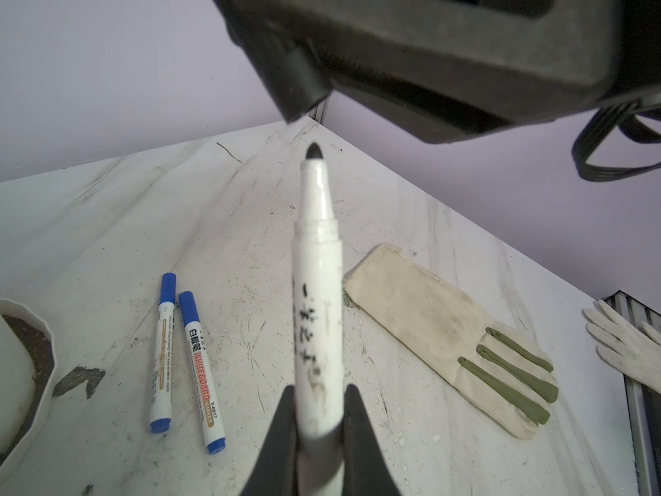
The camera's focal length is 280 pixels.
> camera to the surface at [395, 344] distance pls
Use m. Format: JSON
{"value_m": 0.319}
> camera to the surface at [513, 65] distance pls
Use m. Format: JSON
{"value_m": 0.056}
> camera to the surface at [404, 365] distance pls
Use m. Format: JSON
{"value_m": 0.304}
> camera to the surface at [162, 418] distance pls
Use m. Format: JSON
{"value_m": 0.204}
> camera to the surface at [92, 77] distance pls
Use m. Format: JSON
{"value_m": 0.346}
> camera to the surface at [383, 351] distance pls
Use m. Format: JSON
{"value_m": 0.308}
